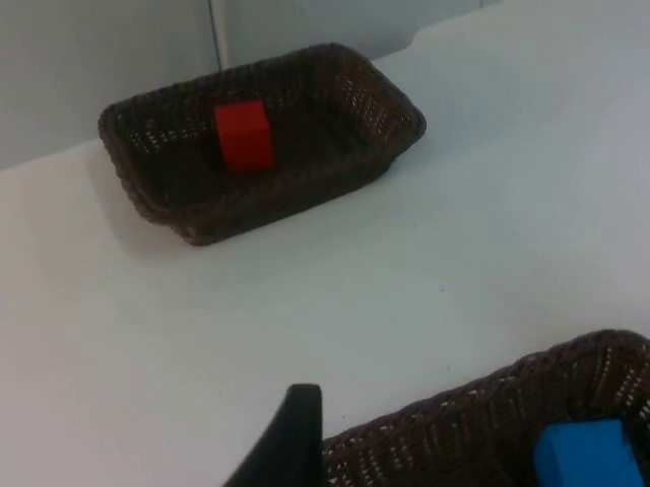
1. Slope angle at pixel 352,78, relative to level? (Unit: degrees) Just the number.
65
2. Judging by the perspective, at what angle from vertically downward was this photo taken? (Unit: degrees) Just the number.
42
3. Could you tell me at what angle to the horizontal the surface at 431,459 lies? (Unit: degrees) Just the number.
67
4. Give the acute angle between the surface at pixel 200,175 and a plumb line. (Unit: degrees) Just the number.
90
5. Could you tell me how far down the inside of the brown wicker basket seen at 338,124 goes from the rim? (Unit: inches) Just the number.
2.3
